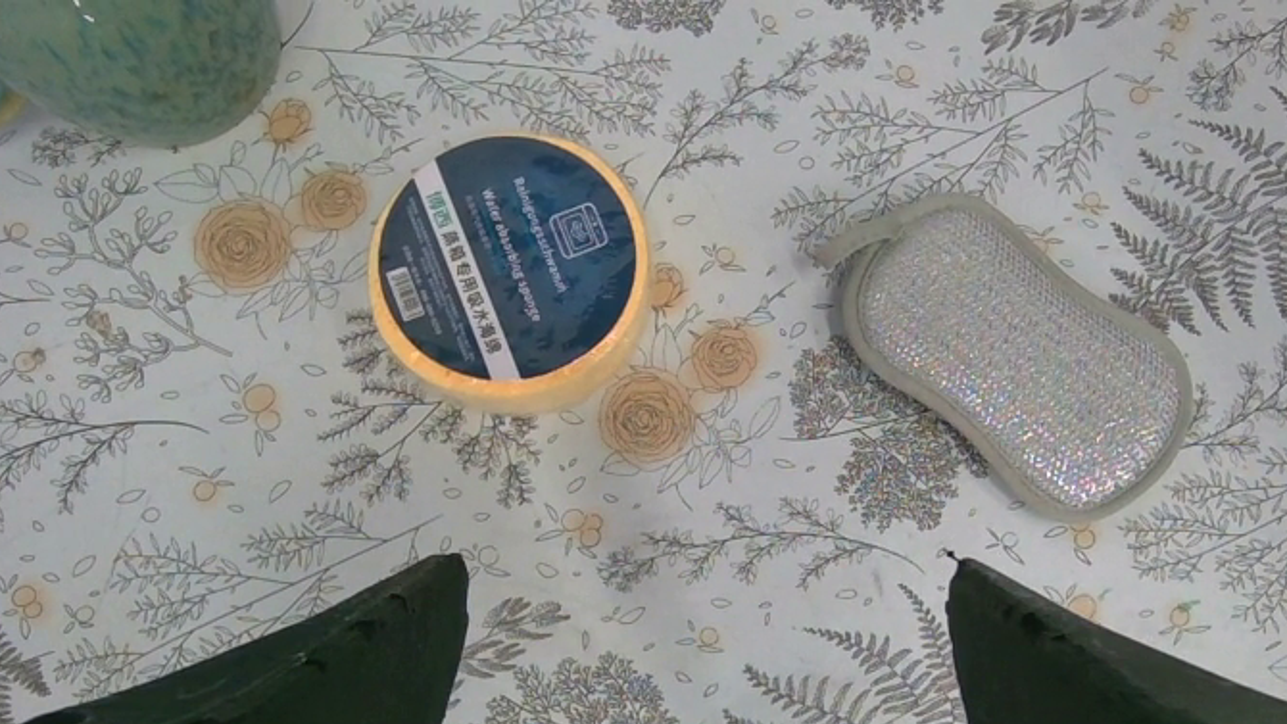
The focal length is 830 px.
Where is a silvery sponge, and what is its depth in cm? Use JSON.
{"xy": [1013, 358], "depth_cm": 33.6}
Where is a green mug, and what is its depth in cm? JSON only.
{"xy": [127, 60], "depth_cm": 28.2}
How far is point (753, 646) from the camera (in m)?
0.336
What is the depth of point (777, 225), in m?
0.354
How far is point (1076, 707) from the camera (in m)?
0.095
